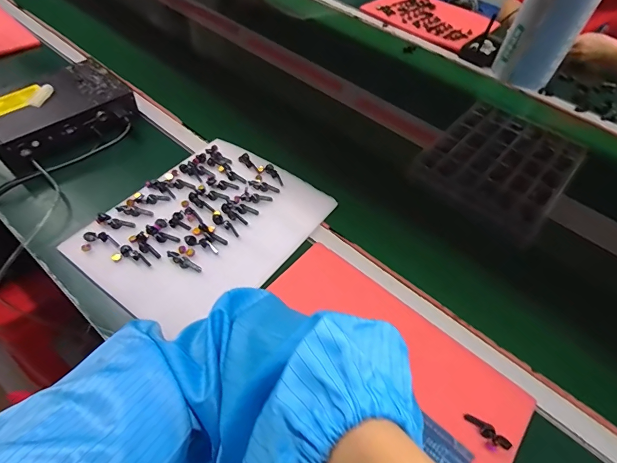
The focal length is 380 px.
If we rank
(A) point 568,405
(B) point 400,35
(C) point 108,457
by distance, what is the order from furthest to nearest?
1. (B) point 400,35
2. (A) point 568,405
3. (C) point 108,457

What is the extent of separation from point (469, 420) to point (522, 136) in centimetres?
56.0

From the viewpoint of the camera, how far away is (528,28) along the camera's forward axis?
2.833 feet

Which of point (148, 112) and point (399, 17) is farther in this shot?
point (399, 17)

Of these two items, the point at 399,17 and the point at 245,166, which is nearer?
the point at 245,166

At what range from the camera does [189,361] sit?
24.7cm

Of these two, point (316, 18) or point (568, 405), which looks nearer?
point (568, 405)

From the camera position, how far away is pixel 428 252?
2.283 feet

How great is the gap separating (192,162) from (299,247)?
0.249 meters

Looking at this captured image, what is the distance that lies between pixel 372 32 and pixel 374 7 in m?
0.089

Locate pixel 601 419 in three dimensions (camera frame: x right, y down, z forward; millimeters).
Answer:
(363, 233, 467)

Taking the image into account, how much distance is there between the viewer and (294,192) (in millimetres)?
639

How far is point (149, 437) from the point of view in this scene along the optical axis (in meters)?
0.208

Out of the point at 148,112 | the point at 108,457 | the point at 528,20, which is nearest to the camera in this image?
the point at 108,457

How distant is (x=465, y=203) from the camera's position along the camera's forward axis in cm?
65.3

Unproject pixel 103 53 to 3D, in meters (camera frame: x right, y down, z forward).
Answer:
(-0.508, -0.442, 0.938)

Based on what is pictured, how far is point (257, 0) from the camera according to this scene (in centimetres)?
158.6

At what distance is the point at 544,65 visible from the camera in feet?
2.959

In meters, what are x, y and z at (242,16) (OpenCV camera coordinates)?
(-0.290, -0.939, 1.648)

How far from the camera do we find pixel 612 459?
435 millimetres

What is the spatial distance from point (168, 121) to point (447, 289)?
24.60 inches

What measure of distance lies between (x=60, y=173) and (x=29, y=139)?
69 millimetres

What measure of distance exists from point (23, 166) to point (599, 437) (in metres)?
0.912
